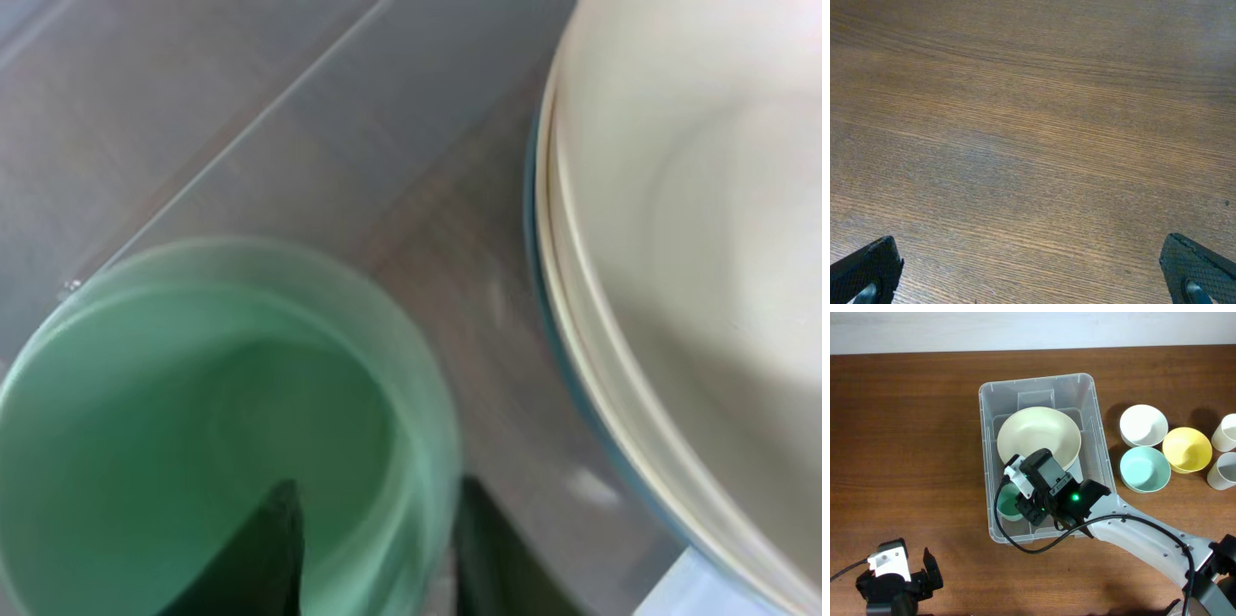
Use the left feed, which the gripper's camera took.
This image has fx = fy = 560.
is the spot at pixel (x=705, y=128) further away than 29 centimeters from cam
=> No.
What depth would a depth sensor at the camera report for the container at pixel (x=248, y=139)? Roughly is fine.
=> It's roughly 20 centimeters from the lens.
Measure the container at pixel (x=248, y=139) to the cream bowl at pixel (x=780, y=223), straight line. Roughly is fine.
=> Estimated: 18 centimeters.
